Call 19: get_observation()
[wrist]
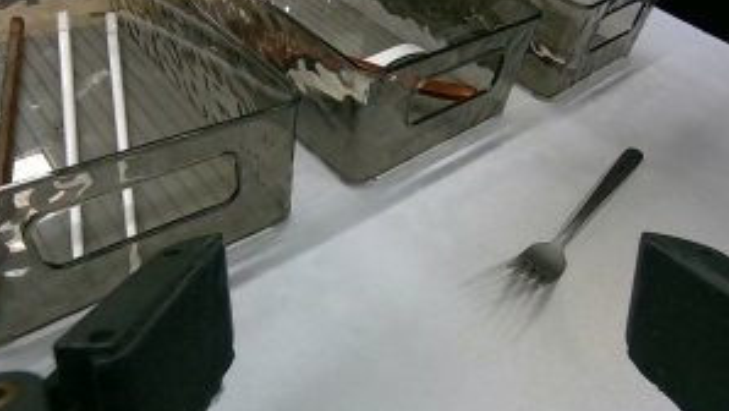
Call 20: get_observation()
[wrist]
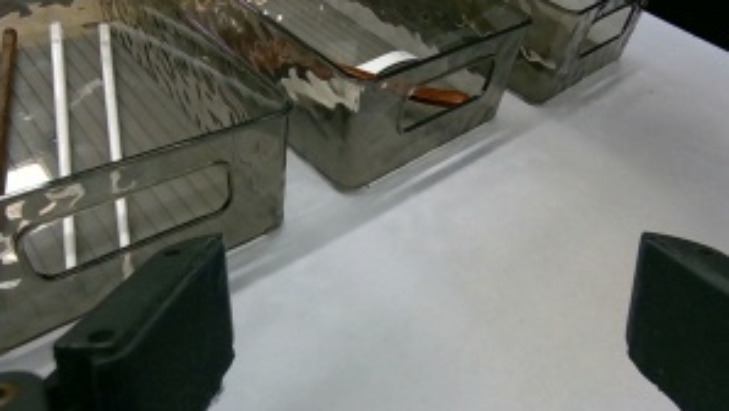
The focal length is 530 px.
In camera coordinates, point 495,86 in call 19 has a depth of 352 mm.
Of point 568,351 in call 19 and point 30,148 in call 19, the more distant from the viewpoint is point 30,148 in call 19.
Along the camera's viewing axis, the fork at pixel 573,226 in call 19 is 308 mm out.
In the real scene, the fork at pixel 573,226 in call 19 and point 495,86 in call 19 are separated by 107 mm, point to point.
